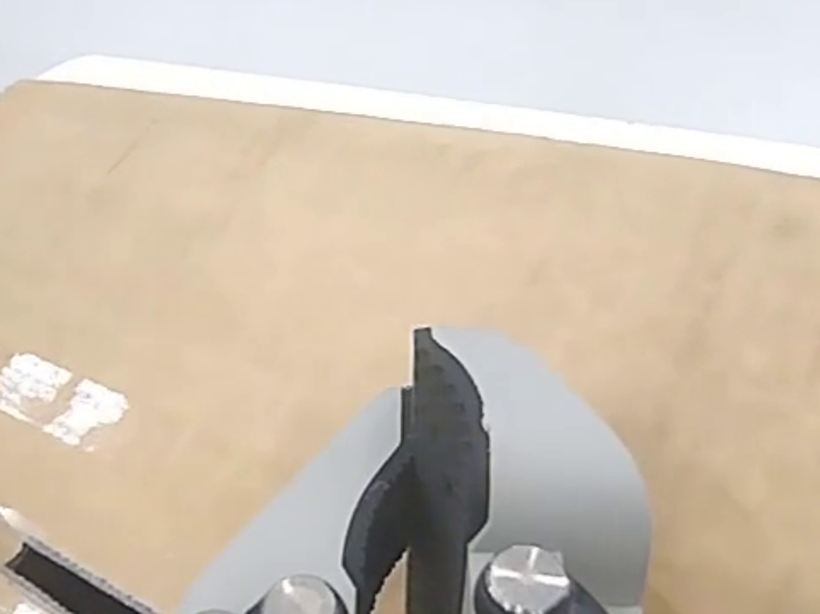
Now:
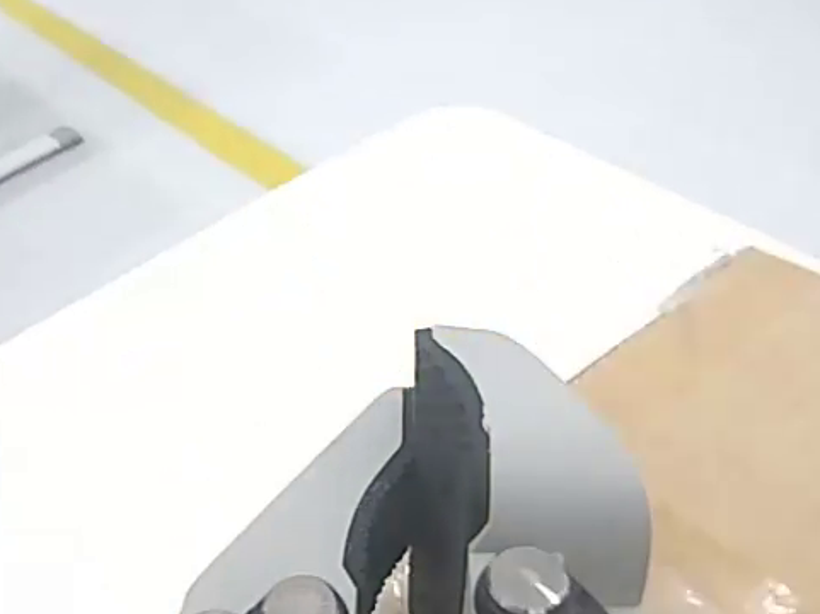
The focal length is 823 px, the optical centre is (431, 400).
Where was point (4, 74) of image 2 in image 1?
out of view
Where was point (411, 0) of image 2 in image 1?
out of view
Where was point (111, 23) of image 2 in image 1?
out of view
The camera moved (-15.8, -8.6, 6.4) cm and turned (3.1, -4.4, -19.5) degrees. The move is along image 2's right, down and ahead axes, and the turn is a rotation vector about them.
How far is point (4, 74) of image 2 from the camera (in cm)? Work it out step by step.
Match in image 1: out of view, so can't triangulate
Depth ≈ 217.6 cm
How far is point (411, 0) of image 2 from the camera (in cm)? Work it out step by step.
Match in image 1: out of view, so can't triangulate
Depth ≈ 211.6 cm
